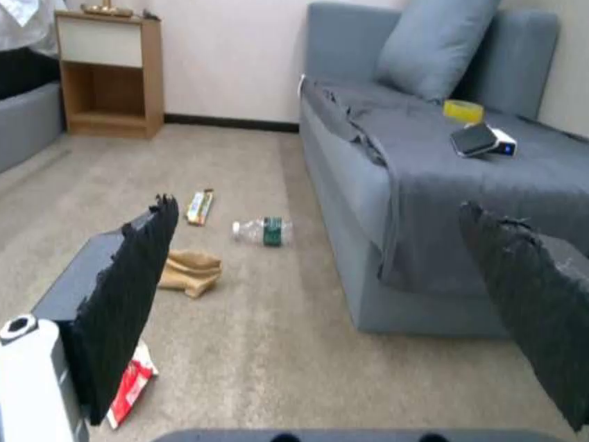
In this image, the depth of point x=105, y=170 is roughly 1.35 metres.
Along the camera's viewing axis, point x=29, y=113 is 1.35 metres out.
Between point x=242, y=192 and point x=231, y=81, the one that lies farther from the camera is point x=231, y=81.
